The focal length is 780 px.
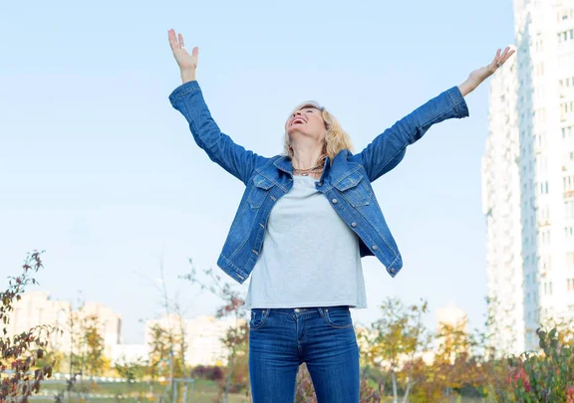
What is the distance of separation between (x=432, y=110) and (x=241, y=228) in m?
0.89

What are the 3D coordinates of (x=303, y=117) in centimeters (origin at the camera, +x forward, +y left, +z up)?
(314, -7, 34)

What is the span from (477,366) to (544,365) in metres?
9.57

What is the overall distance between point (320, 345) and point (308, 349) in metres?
0.05

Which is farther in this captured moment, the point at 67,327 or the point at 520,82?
the point at 520,82

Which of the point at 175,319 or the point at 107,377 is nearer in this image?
the point at 175,319

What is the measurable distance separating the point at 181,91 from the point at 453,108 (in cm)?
117

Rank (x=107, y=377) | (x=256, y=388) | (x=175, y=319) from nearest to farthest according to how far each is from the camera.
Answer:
(x=256, y=388) < (x=175, y=319) < (x=107, y=377)

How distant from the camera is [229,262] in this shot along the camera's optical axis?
2995 mm

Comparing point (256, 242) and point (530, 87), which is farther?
point (530, 87)

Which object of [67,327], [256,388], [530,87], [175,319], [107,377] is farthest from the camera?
[530,87]

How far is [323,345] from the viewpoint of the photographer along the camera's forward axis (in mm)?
2764

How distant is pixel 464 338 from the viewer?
54.4 feet

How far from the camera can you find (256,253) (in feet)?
9.70

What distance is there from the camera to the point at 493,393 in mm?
12415

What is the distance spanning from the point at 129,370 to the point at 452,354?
24.3 feet

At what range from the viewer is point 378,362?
43.6ft

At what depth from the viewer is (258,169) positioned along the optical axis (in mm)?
3133

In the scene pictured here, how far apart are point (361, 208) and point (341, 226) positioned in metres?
0.11

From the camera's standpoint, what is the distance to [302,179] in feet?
10.0

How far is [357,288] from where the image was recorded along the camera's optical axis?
289cm

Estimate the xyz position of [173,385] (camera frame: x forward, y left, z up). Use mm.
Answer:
(9966, 1450, -2364)

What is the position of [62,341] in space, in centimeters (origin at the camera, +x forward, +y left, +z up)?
(1465, 423, -265)
